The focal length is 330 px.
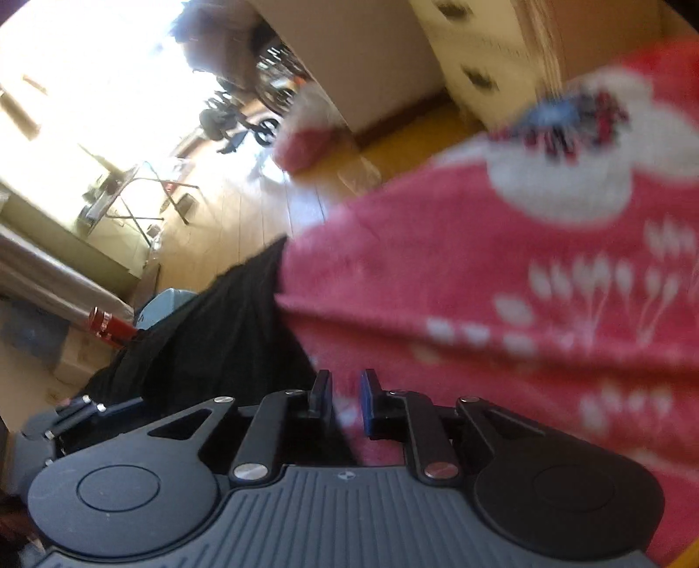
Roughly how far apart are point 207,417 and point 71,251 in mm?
1997

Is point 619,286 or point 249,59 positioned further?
point 249,59

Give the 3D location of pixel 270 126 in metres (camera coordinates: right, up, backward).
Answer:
(-0.399, 0.901, -1.475)

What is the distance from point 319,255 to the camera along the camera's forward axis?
0.246 m

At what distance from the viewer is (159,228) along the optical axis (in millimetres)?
1873

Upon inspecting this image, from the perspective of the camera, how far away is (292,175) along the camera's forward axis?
1272 mm

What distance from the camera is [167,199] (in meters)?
2.098

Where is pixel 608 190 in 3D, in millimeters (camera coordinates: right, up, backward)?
(162, 69, -147)

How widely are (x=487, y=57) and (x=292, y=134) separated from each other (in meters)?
0.846

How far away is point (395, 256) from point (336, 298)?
0.047 metres

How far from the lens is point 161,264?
161.3 cm

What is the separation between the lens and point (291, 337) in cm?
22.3

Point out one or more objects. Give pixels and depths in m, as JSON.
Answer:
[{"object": "pink blanket", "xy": [503, 284], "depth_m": 0.164}, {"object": "folding table", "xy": [112, 199], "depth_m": 1.319}, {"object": "red bottle", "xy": [109, 326], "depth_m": 0.671}, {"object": "black garment", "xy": [210, 341], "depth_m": 0.254}]

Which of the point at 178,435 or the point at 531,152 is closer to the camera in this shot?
the point at 178,435

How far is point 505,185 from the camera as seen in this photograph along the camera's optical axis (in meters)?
0.188

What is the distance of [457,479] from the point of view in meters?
0.054

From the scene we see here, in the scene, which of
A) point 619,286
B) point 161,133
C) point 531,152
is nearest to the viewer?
point 619,286

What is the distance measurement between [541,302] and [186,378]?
267mm
